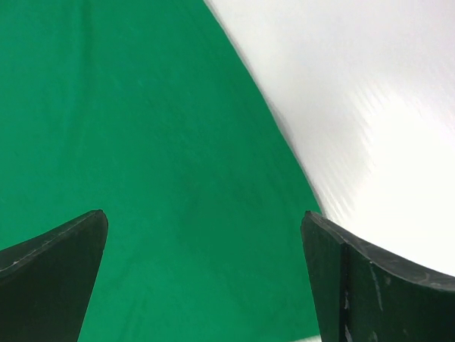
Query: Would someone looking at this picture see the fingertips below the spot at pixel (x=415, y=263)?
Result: No.
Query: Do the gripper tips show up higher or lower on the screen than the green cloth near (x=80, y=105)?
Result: Lower.
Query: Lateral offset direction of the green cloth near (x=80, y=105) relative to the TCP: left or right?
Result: Left.
